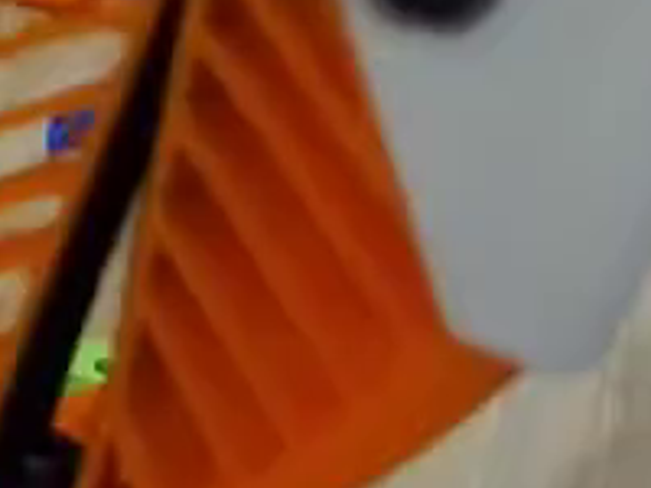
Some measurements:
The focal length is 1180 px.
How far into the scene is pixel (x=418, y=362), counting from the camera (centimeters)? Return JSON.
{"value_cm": 11.8}

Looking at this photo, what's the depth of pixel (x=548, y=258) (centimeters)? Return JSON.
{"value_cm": 10.9}

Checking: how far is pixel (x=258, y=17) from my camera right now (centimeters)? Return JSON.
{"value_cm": 11.0}

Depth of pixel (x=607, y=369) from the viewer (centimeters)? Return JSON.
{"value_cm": 50.8}

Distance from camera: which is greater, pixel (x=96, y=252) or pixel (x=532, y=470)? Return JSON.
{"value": "pixel (x=532, y=470)"}

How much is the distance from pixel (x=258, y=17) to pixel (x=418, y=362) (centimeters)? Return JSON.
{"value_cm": 3.7}

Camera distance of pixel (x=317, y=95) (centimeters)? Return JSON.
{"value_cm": 11.1}

